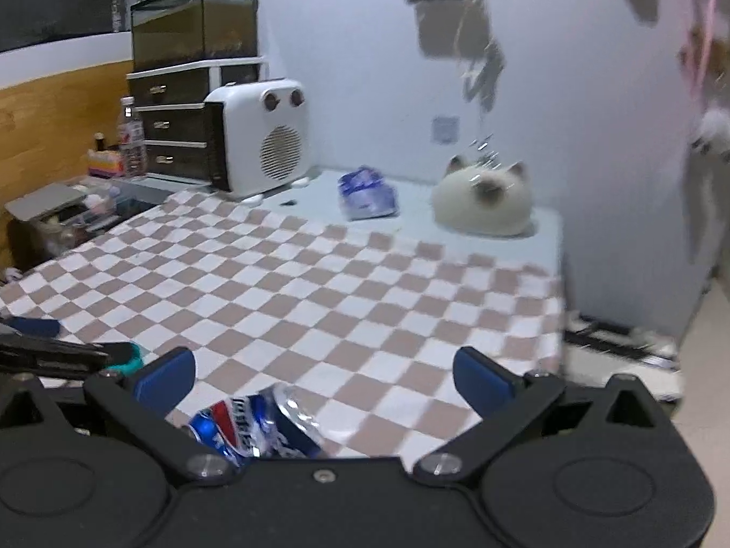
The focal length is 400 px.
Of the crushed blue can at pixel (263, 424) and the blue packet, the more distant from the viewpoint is the blue packet.
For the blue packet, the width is 10 centimetres.
